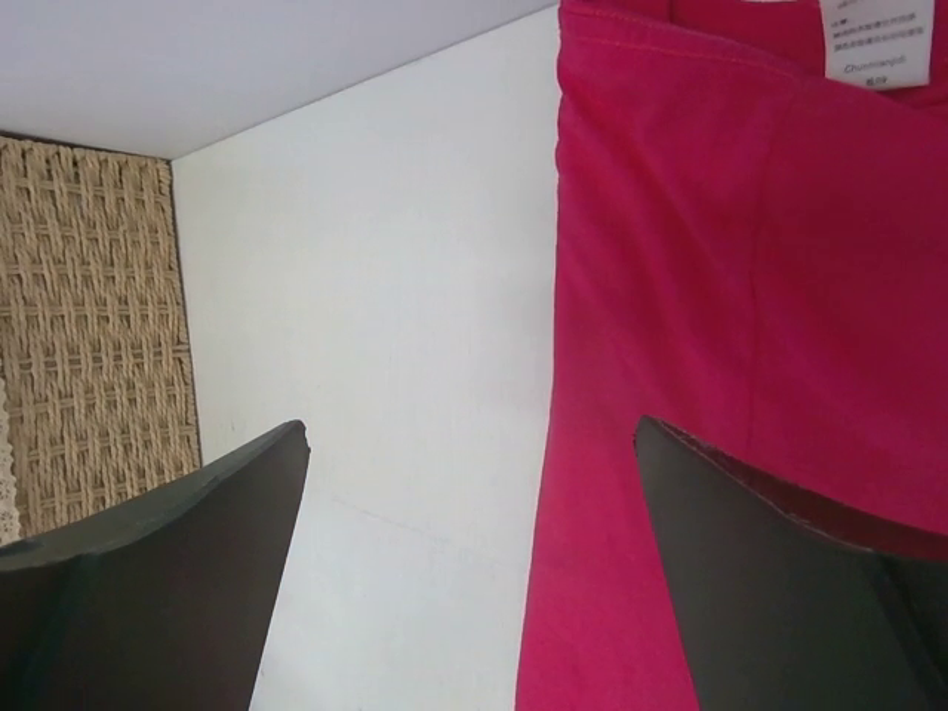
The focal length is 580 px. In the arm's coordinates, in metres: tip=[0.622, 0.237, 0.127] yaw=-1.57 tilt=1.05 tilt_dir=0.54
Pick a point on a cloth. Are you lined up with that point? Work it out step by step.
Cloth: pixel (751, 251)
Going straight down, the gripper lands at: (646, 399)
Offset right in the picture ≈ 0.038 m
Offset up in the picture ≈ 0.054 m
Picture right, in the arm's axes = (cos(yaw), sin(yaw)) = (cos(-1.57), sin(-1.57)) = (0.001, -1.000)
Picture up, in the arm's axes = (-sin(yaw), cos(yaw)) = (1.000, 0.001)
Move = offset right × picture right + offset up × picture up = 0.038 × (0.001, -1.000) + 0.054 × (1.000, 0.001) = (0.054, -0.038) m
Target = tip + move = (0.622, 0.237) + (0.054, -0.038) = (0.676, 0.199) m
Distance to move = √(0.054² + (-0.038)²) = 0.066 m
Lined up (within 0.02 m)? 0.066 ≥ 0.02, so no
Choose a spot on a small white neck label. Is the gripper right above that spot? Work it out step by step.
Small white neck label: pixel (877, 37)
Going straight down, the gripper lands at: (646, 399)
Offset right in the picture ≈ 0.072 m
Offset up in the picture ≈ 0.113 m
Picture right, in the arm's axes = (cos(yaw), sin(yaw)) = (cos(-1.57), sin(-1.57)) = (0.001, -1.000)
Picture up, in the arm's axes = (-sin(yaw), cos(yaw)) = (1.000, 0.001)
Move = offset right × picture right + offset up × picture up = 0.072 × (0.001, -1.000) + 0.113 × (1.000, 0.001) = (0.113, -0.072) m
Target = tip + move = (0.622, 0.237) + (0.113, -0.072) = (0.735, 0.165) m
Distance to move = √(0.113² + (-0.072)²) = 0.134 m
Lined up (within 0.02 m)? 0.134 ≥ 0.02, so no
